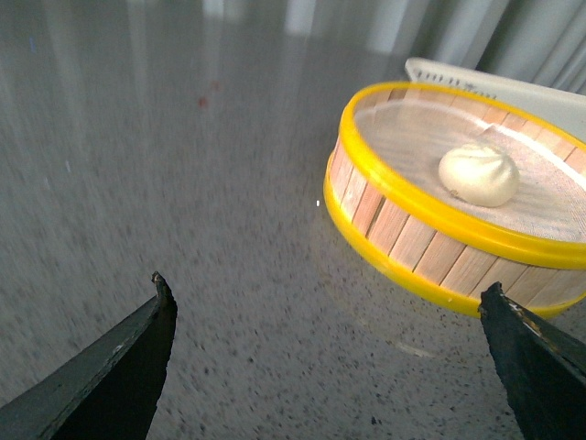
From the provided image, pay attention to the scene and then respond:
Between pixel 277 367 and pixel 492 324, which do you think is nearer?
pixel 492 324

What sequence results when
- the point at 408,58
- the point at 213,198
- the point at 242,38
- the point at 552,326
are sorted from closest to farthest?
1. the point at 552,326
2. the point at 213,198
3. the point at 242,38
4. the point at 408,58

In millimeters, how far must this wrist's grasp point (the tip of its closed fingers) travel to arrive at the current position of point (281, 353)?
100

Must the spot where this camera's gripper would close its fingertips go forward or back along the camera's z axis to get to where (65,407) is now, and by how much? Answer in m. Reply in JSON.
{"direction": "back", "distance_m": 0.041}

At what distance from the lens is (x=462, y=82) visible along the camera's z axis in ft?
2.026

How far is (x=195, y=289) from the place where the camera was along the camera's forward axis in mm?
210

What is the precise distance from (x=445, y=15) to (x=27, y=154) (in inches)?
25.91

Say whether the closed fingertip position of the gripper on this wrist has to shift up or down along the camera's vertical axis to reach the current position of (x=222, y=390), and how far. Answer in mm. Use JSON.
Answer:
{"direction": "down", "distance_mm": 56}

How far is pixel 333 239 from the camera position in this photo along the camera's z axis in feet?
0.860

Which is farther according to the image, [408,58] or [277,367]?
[408,58]

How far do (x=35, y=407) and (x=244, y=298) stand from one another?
15.2 cm

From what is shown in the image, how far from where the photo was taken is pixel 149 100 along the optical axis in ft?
1.223

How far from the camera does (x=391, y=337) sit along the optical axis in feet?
0.685

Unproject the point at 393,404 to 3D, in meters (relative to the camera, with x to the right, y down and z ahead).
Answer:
(0.050, 0.088, 0.178)

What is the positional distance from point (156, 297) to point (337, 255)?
0.565 ft

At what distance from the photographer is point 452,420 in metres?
0.177

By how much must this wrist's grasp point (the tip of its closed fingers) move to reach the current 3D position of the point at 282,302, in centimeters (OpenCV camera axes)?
(-1.5, 2.3, 11.2)

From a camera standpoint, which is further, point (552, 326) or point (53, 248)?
point (53, 248)

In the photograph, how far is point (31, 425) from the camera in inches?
2.25

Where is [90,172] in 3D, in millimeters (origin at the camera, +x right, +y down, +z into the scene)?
(-151, -40, 272)

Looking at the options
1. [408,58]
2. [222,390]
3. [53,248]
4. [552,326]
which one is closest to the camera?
[552,326]

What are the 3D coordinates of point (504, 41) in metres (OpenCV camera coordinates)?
(0.378, -0.328, 0.646)

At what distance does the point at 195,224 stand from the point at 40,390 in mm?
190

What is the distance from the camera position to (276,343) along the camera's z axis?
19.3 cm

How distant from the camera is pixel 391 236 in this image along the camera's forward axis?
0.750 feet

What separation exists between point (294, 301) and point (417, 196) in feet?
0.306

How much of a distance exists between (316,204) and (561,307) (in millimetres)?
178
